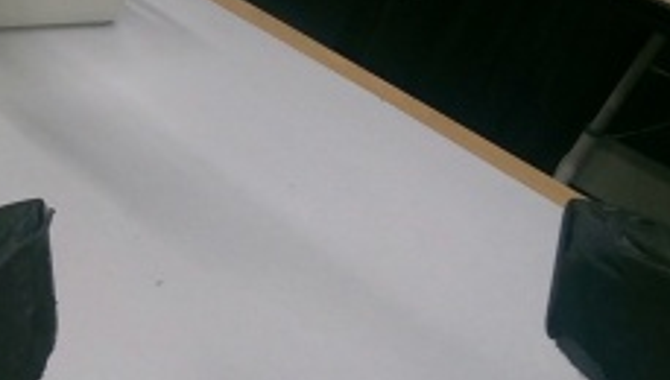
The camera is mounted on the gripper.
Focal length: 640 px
1. From where this photo was taken, how far away is the spot at (89, 80)?
(A) 71.5 cm (B) 35.1 cm (C) 17.3 cm
(B)
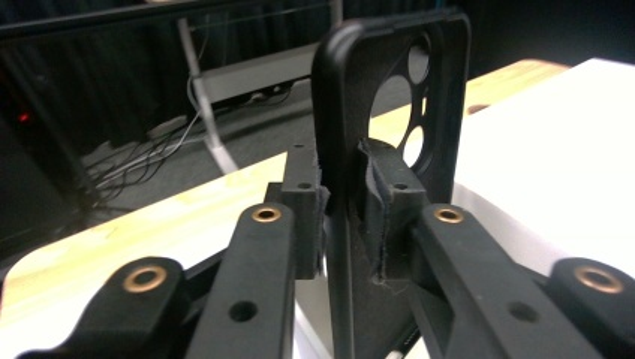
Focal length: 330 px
2. From where this photo was taken, how far away is the spot at (316, 26)?
(A) 98.7 cm (B) 48.7 cm (C) 405.3 cm (D) 200.0 cm
(D)
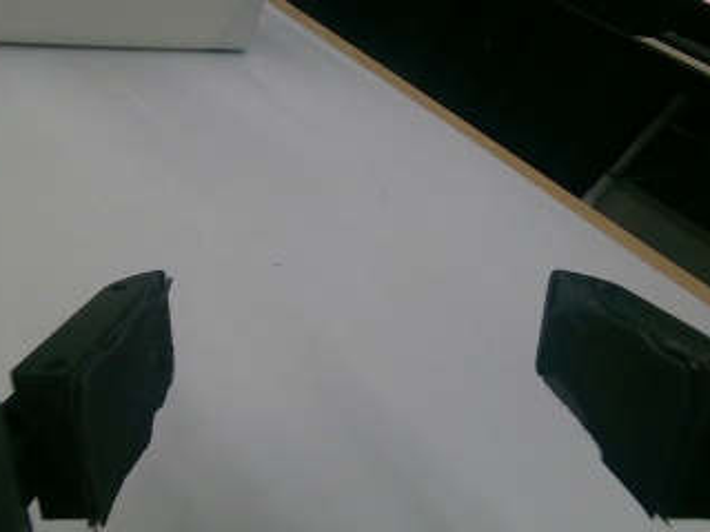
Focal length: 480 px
3. From where this photo was taken, how far away is the white bin at (65, 23)?
(A) 40.2 cm (B) 28.3 cm (C) 19.9 cm (D) 14.0 cm
(B)
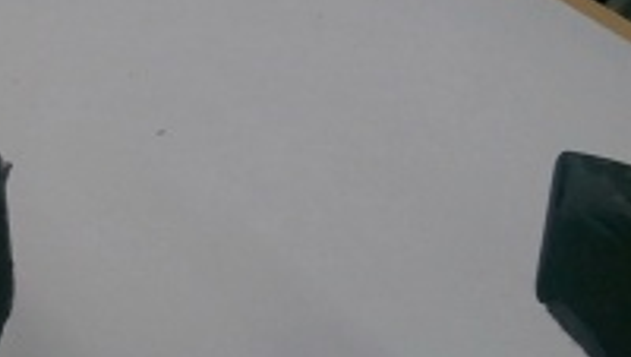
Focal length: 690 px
4. From where this photo was taken, how far away is the spot at (140, 352)?
(A) 15.2 cm (B) 7.5 cm
(A)
